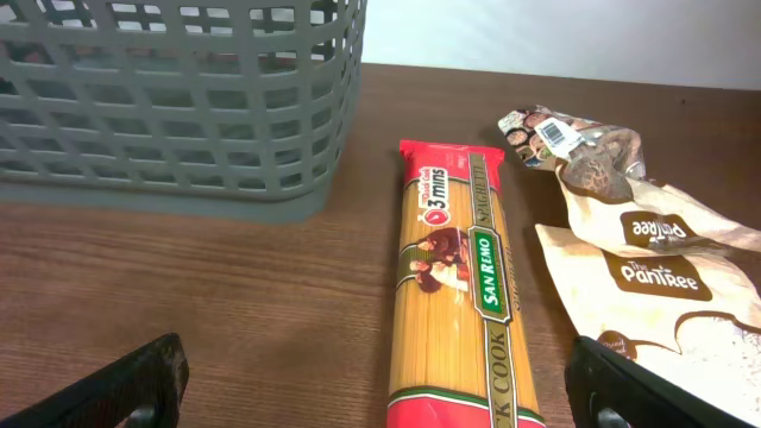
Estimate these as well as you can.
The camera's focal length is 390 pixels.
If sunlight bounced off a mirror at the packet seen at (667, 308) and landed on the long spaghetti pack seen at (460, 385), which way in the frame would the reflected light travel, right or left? left
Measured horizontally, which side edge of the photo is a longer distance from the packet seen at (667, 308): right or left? left
